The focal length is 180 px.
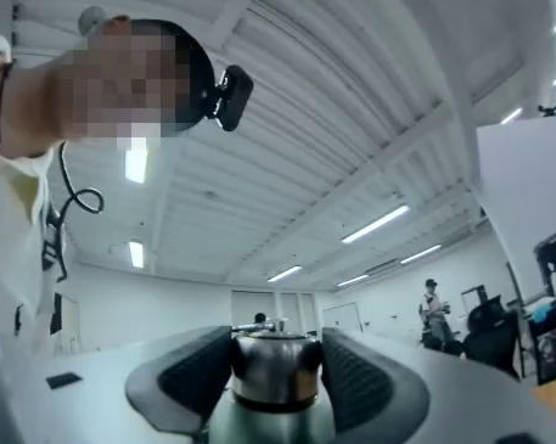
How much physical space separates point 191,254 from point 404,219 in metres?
4.411

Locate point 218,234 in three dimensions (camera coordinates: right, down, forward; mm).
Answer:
(-1028, 204, 3074)

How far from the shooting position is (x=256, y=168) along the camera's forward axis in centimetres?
201.3

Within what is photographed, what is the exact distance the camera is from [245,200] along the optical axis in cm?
244.0

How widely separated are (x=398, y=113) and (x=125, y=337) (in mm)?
5950

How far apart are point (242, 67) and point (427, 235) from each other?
16.840ft

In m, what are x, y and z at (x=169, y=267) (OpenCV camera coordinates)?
(-2.530, 1.024, 3.843)

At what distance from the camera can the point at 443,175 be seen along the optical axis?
228.3 cm

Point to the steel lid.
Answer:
(274, 367)

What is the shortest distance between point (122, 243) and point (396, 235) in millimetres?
5831

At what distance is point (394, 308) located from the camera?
4591mm

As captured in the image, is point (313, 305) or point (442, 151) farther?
point (313, 305)

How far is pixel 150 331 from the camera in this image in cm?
324.0

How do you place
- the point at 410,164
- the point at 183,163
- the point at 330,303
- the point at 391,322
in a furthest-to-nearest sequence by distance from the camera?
the point at 330,303
the point at 391,322
the point at 410,164
the point at 183,163

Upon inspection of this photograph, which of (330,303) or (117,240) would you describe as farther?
(330,303)

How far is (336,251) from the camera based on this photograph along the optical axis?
164.91 inches

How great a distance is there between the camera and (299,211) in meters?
2.776

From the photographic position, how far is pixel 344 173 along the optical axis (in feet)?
7.186
